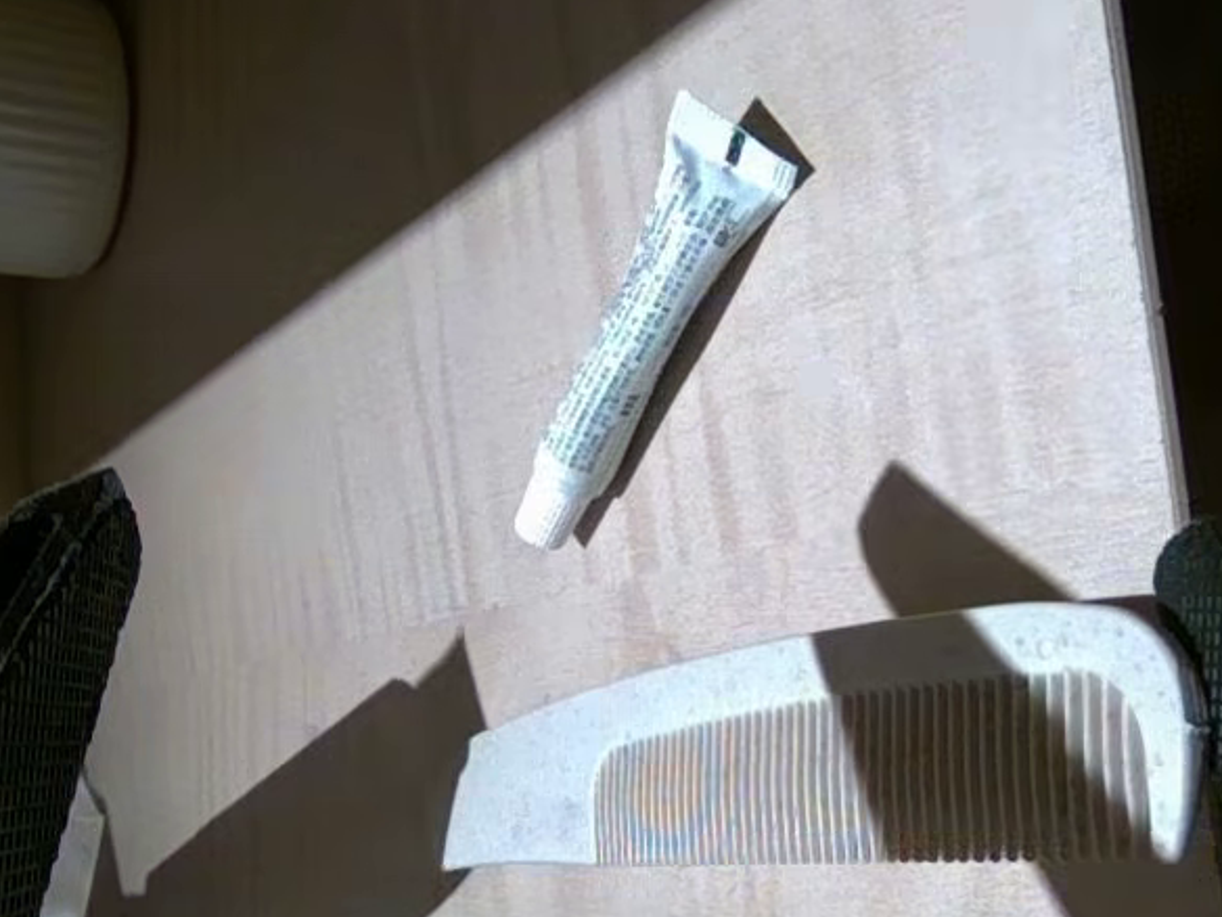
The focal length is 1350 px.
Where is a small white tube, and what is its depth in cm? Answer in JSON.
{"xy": [651, 317], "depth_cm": 18.9}
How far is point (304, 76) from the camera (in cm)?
30.8
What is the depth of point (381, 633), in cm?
28.3
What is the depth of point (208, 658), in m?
0.37
